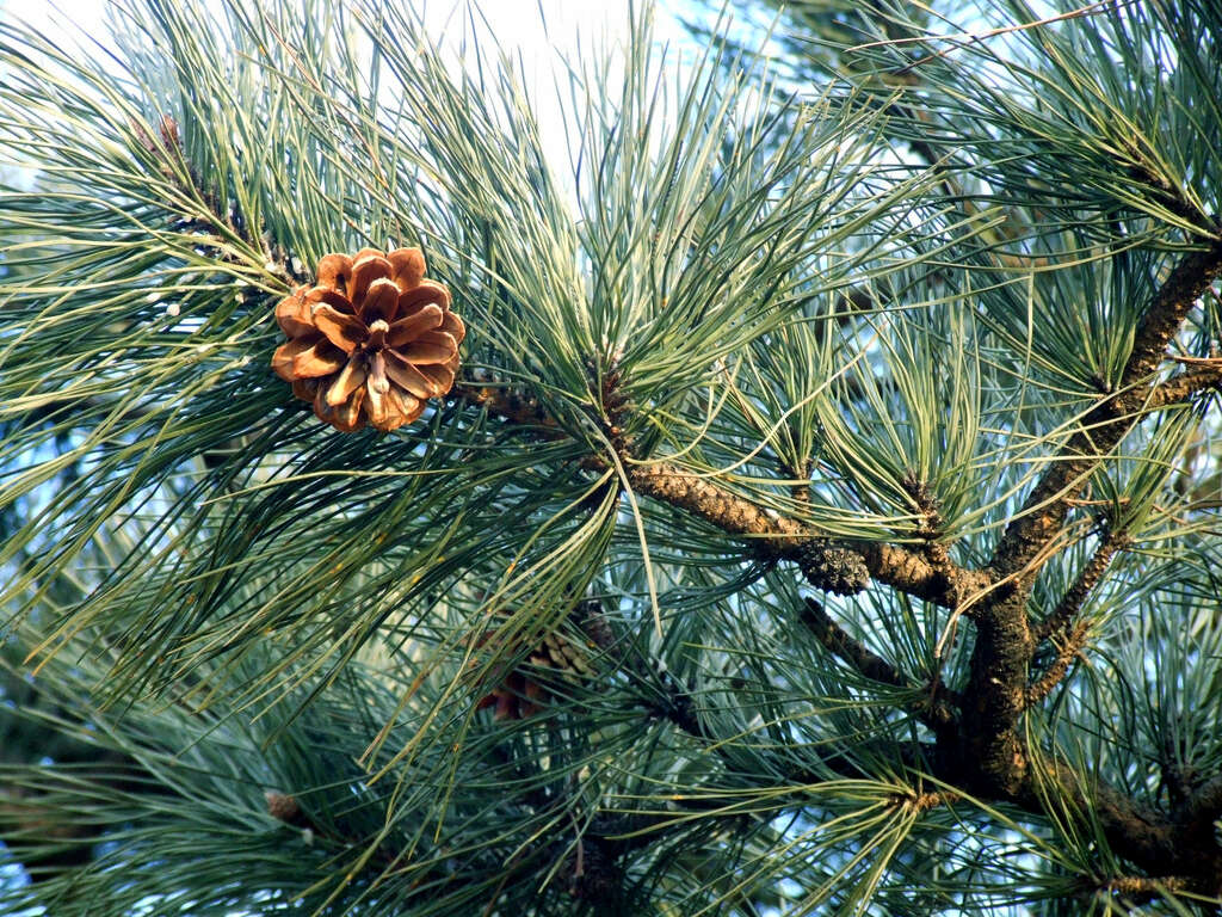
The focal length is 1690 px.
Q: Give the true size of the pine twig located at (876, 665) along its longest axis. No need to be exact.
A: ~82mm
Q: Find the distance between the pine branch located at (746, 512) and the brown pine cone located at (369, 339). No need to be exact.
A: ~166mm
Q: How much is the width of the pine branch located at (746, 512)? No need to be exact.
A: ~14mm
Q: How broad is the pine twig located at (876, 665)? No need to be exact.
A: ~11mm
